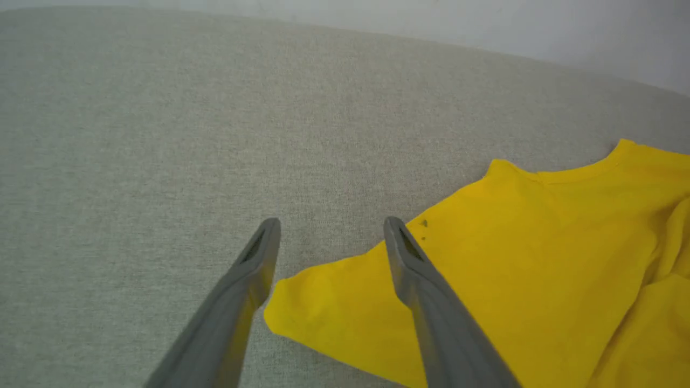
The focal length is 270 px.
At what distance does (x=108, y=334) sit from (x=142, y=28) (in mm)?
255

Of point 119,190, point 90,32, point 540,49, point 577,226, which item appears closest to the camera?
point 119,190

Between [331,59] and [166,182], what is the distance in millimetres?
178

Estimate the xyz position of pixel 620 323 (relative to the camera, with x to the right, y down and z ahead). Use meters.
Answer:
(0.176, 0.086, 0.157)

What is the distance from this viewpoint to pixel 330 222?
166 millimetres

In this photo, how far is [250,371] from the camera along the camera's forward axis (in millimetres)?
129

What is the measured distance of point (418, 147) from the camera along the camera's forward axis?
0.208 m

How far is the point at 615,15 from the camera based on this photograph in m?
0.414

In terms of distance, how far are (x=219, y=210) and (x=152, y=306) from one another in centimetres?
5.8

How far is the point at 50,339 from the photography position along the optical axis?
120 mm

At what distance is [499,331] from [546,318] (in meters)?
0.033

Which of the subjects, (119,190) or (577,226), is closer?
(119,190)

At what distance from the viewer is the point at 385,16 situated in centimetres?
40.9

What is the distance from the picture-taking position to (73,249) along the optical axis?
0.139 metres

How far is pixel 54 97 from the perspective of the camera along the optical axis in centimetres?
18.4

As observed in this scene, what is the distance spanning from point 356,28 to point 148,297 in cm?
44.1

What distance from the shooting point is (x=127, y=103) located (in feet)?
0.619

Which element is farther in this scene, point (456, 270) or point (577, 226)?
point (577, 226)

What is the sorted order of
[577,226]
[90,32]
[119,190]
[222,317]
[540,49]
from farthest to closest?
[540,49] > [90,32] > [577,226] > [119,190] > [222,317]

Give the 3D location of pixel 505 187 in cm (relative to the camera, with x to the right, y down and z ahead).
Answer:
(11.5, 0.0, 18.6)

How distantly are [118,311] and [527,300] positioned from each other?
22.6 centimetres

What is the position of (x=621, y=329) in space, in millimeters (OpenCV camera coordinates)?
(174, 89, 155)

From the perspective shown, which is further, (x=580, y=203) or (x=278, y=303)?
(x=580, y=203)
